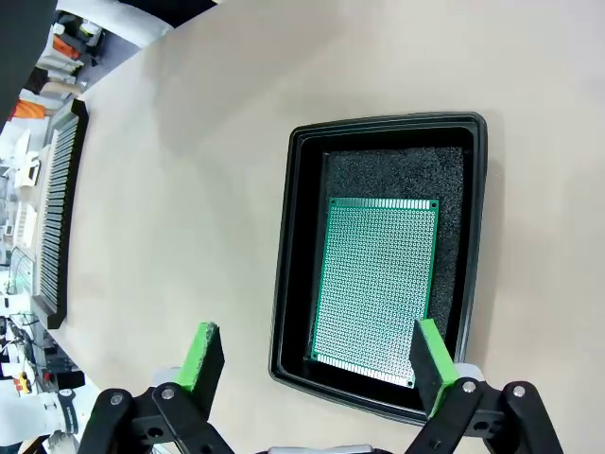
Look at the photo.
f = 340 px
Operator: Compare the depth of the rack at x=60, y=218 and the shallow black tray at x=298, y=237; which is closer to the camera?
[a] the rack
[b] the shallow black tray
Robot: b
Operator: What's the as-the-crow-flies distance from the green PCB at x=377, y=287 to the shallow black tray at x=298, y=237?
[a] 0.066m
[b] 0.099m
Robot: a
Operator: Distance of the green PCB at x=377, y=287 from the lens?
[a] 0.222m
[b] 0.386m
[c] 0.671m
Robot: a
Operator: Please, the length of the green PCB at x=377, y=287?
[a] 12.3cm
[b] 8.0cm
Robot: a
